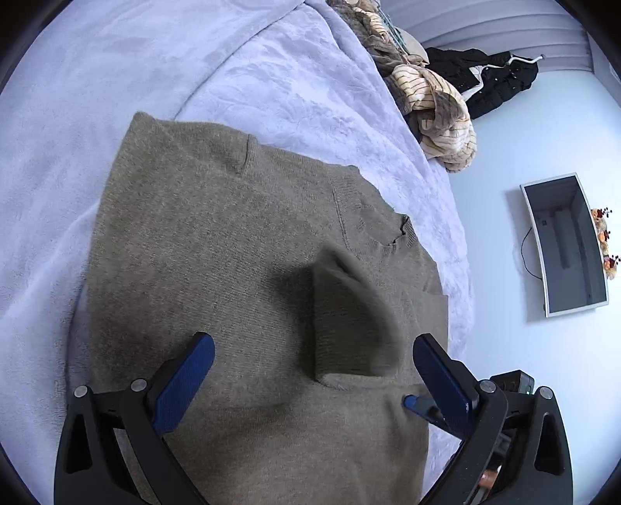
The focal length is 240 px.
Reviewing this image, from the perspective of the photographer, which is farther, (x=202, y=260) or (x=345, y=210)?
(x=345, y=210)

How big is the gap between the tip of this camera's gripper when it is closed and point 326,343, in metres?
0.040

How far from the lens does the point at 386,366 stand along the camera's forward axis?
5.41 inches

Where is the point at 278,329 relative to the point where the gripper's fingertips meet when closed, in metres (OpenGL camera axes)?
(-0.023, -0.010, -0.028)

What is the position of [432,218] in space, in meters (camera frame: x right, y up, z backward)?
(0.216, 0.083, -0.384)

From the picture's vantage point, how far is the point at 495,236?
40.35 inches

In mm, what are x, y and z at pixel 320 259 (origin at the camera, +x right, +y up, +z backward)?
(7, 4, -184)

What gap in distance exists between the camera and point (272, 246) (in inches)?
6.41

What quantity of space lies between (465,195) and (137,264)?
60.83 inches

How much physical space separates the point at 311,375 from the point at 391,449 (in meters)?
0.193

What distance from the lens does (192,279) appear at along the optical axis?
0.122 meters

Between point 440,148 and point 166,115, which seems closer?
point 166,115

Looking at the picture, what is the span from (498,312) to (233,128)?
1.345 m

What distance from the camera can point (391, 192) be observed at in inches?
11.53

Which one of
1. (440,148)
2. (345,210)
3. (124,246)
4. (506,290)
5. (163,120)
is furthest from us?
(506,290)

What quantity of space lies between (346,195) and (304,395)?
178mm

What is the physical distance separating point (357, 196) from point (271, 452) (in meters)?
0.238

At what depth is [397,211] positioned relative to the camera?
11.89 inches

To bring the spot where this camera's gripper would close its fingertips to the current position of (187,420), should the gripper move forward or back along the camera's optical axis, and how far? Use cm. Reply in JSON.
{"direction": "back", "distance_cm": 2.8}

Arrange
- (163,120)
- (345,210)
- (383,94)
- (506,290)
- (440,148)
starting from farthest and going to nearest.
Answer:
(506,290) > (440,148) > (383,94) > (345,210) > (163,120)

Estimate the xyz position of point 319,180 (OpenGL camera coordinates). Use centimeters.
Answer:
(0.7, 7.3, -19.9)

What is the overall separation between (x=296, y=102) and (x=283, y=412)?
274mm

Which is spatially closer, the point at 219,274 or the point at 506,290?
the point at 219,274

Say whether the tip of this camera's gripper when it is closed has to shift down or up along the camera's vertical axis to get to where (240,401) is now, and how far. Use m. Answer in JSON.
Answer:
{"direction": "down", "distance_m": 0.052}

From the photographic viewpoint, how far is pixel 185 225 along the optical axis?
0.401 ft

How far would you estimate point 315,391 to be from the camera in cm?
17.3

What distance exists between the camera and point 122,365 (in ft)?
0.278
